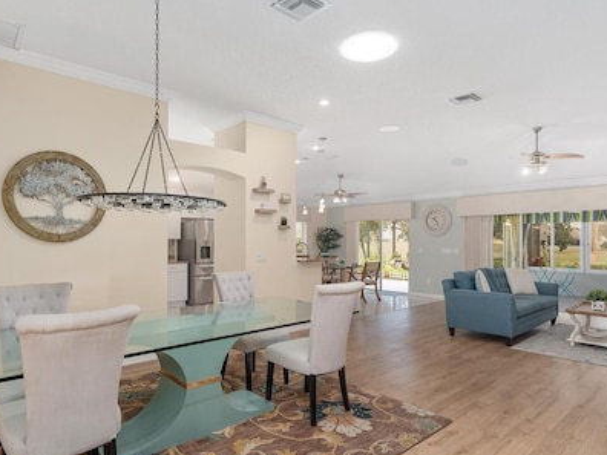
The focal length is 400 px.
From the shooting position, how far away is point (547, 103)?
14.7 feet

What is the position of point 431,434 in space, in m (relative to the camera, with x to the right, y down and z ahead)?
(0.86, 1.40, 2.65)

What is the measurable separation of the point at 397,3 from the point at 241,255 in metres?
3.25

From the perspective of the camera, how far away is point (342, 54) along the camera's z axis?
11.1 ft

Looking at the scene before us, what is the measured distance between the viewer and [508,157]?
6.82 m

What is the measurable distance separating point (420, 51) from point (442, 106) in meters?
1.48

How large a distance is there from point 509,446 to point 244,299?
2.50 m

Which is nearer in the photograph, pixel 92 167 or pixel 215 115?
pixel 92 167

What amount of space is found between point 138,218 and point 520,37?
3.76m

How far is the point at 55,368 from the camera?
5.37 feet

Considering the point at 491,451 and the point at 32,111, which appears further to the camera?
the point at 32,111

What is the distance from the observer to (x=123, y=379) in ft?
11.8

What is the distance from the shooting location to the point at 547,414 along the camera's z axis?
301 cm

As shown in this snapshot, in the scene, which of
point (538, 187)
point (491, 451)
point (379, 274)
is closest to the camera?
point (491, 451)

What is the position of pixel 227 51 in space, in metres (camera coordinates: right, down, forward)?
(-0.63, -1.46, 3.35)

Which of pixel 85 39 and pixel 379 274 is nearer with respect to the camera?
pixel 85 39

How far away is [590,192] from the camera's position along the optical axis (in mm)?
7341

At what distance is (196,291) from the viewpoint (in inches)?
309

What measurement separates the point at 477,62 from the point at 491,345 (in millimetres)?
3432

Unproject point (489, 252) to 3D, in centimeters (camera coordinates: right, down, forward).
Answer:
(404, 55, 869)

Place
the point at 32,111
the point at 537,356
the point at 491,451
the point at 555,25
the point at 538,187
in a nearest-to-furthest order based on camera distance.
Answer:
the point at 491,451 → the point at 555,25 → the point at 32,111 → the point at 537,356 → the point at 538,187

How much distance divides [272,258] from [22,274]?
2.71 metres

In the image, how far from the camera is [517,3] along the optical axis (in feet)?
8.68
